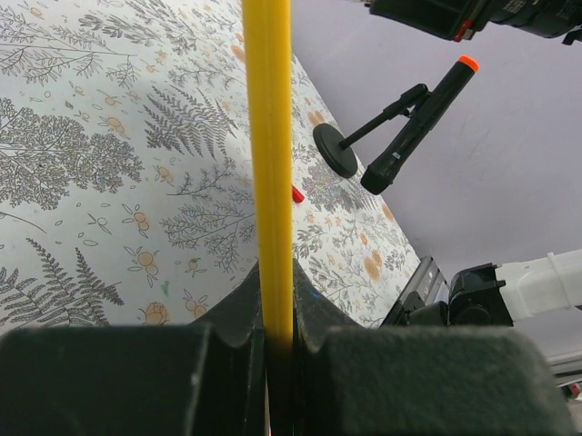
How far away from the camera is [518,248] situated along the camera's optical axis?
694 mm

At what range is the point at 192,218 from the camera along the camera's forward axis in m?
0.328

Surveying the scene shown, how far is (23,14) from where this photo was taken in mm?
297

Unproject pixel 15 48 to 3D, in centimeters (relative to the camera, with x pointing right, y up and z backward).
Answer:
(-21.0, 13.6, -27.7)

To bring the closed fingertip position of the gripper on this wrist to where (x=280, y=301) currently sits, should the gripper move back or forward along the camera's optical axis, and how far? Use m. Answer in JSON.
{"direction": "back", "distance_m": 0.073}

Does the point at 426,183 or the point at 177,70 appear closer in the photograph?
the point at 177,70

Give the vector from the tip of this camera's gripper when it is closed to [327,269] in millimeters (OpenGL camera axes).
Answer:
(58, -44, -310)

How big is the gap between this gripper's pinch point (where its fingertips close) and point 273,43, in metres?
0.108

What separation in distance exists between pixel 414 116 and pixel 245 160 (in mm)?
290

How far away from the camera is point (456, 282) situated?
1.633ft

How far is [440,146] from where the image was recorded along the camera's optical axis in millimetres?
724

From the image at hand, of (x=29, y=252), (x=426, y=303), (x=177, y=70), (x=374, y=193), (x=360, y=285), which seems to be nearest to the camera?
(x=29, y=252)

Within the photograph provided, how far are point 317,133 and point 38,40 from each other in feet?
1.432

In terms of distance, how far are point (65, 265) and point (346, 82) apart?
0.719 m

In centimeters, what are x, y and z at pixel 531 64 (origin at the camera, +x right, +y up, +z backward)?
(43.9, 27.9, -62.3)

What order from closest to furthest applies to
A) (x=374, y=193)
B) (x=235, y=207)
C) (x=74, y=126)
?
(x=74, y=126) < (x=235, y=207) < (x=374, y=193)

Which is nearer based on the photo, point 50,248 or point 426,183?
point 50,248

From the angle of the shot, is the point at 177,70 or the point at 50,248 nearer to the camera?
the point at 50,248

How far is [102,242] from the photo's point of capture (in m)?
0.253

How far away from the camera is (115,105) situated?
1.066ft

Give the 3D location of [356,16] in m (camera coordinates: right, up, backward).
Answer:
(0.155, 0.439, -0.758)

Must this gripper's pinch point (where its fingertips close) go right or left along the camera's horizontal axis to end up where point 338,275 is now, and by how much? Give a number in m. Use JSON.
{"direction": "right", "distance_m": 0.074}

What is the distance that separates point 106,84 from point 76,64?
0.091 feet

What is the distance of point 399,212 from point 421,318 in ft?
1.063

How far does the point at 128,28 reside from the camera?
15.55 inches

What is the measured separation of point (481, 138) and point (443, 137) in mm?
69

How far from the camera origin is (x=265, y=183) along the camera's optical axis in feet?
0.198
